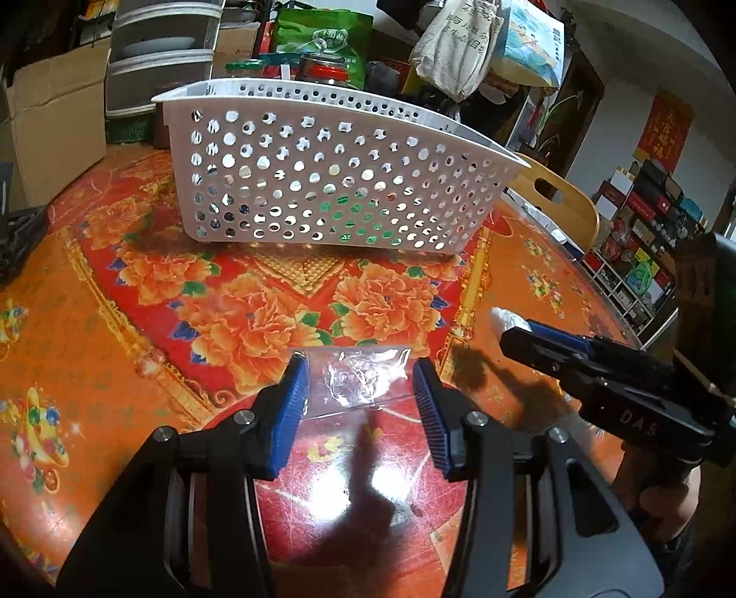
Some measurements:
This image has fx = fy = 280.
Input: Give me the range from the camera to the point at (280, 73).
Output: The range from the camera to the point at (280, 73) is 0.756 m.
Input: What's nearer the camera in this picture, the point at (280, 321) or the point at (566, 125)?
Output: The nearer to the camera, of the point at (280, 321) and the point at (566, 125), is the point at (280, 321).
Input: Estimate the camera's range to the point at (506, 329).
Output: In camera coordinates, the point at (506, 329) has a depth of 0.152 m.
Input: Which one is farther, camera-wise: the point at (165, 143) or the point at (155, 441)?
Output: Depth comparison of the point at (165, 143) and the point at (155, 441): the farther is the point at (165, 143).
